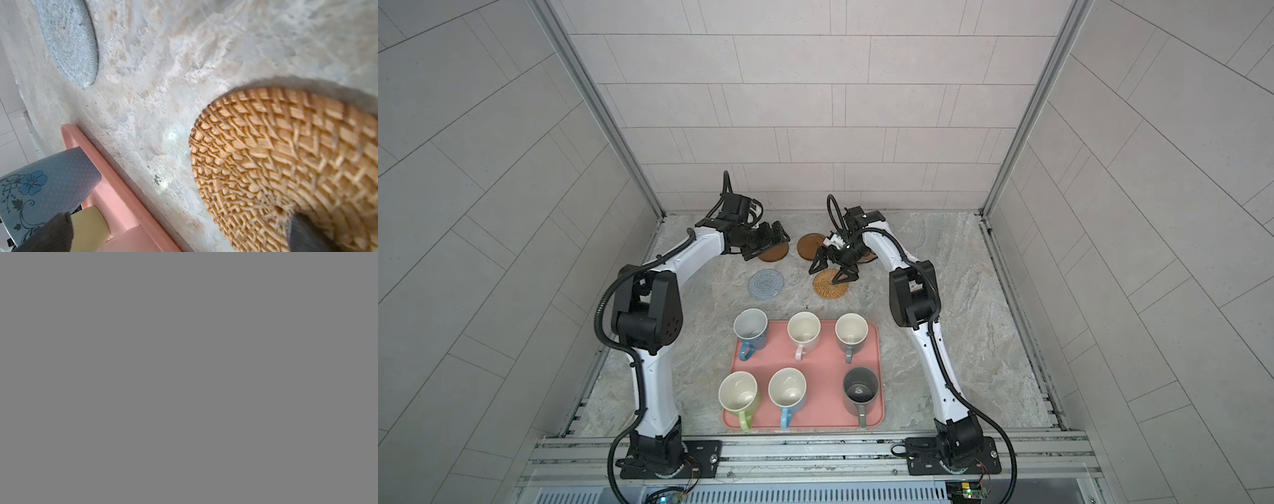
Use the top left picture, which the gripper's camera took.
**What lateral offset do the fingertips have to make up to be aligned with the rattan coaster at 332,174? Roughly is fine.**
Estimate: 6 cm right.

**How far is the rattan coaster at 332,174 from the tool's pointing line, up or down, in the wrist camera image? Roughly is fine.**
About 3 cm up.

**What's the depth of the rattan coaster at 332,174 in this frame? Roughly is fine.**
It's 8 cm away.

